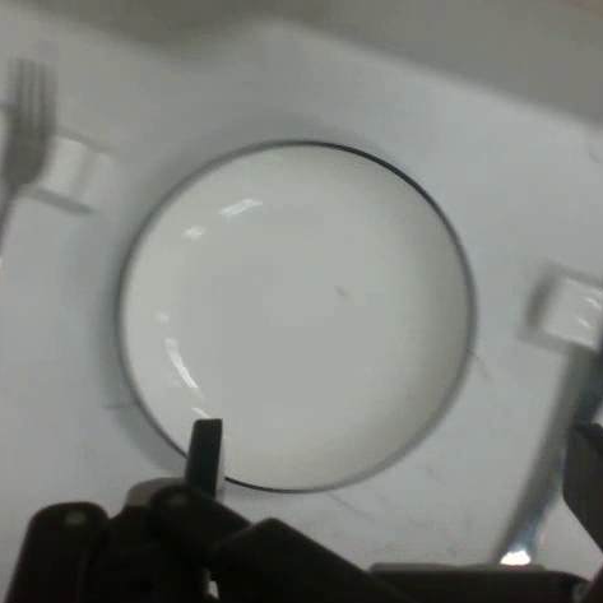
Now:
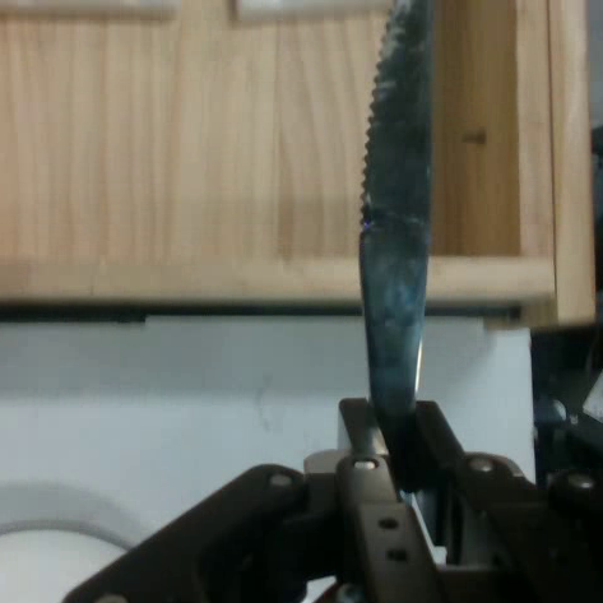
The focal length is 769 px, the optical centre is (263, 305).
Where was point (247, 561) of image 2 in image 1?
moved
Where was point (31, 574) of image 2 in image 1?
[310, 203]
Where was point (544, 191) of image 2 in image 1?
out of view
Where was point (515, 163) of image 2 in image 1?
out of view
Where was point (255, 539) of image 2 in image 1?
moved
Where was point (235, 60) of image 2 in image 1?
out of view
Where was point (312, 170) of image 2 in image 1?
out of view
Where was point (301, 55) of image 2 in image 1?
out of view
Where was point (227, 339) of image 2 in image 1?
[581, 47]
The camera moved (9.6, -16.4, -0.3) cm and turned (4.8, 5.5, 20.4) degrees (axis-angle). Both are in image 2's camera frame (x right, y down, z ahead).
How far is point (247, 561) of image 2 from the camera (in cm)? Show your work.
In image 1: it moved, so can't triangulate
Depth ≈ 12.3 cm
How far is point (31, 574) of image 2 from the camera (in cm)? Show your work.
In image 1: (310, 203)
Lens distortion: small
Without the rotation = (310, 203) rotated by (-4.8, -5.5, -20.4) degrees = (211, 270)
Parallax in y = 270 - 574 = -304 px
Pixels from centre = 270 - 305 = -35 px
Depth = (focal length × move down - pixels from centre × move ahead) / parallax = (769 × (-16.4) - (-35) × (-0.3)) / (-304) = (-12611.6 - 10.5) / (-304) = -12622.1 / (-304) = 41.5 cm
